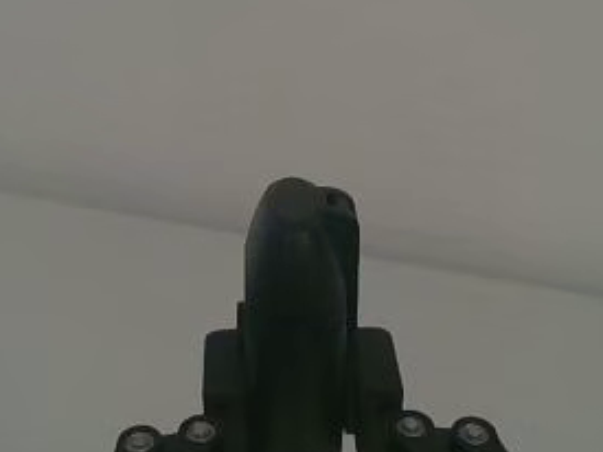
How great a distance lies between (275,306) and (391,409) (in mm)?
28

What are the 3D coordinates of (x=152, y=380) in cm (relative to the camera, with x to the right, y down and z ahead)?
(-7.0, 7.2, 40.4)

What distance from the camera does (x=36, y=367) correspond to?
407mm

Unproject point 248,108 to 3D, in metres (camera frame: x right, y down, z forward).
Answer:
(-0.034, -0.075, 0.544)

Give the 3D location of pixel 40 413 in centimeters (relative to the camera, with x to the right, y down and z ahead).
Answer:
(-11.5, 8.2, 37.8)

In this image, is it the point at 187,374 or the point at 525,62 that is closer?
the point at 187,374

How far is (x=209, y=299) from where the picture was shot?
1.560 ft

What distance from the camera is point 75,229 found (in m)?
0.538

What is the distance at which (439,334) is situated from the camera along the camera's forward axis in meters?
0.450

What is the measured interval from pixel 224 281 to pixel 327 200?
0.342 m

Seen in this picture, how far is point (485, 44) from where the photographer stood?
1.581 ft

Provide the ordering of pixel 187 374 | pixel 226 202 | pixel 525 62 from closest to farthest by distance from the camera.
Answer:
pixel 187 374 < pixel 525 62 < pixel 226 202

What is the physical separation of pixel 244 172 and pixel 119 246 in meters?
0.098

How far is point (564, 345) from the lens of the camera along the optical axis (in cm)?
45.2

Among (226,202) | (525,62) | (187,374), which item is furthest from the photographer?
(226,202)

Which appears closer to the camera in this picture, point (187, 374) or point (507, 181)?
point (187, 374)

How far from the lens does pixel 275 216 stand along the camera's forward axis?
151 mm

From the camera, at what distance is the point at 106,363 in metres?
0.414

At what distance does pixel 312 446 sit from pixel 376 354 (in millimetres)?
20

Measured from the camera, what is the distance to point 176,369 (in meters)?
0.414

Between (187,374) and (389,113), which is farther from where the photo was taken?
(389,113)

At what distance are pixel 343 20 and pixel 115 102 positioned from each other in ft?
0.555

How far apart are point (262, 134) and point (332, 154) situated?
0.155ft
